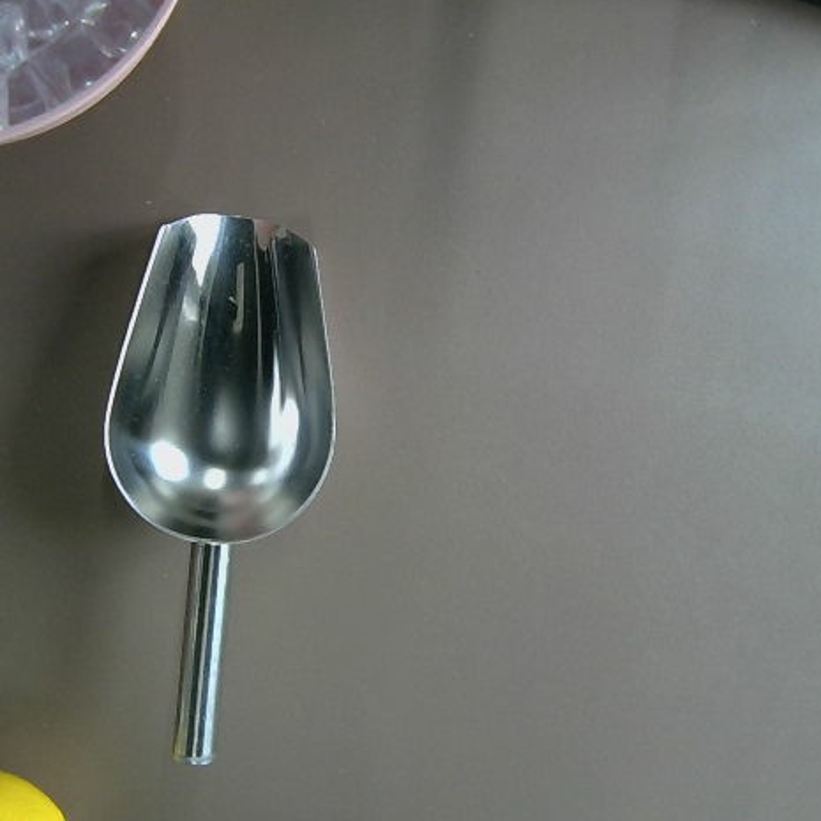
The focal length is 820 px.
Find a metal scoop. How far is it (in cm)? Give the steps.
Pixel: (219, 398)
Opposite edges: (109, 464), (301, 511)
Span in pixels = √((301 − 109)² + (511 − 464)²) = 198 px
True span ≈ 8.3 cm
Distance from the camera = focal length × true span ÷ span in pixels = 820 × 8.3 ÷ 198 = 34.4 cm
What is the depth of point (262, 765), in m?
0.410
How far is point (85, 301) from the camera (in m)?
0.375
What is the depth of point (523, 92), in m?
0.399
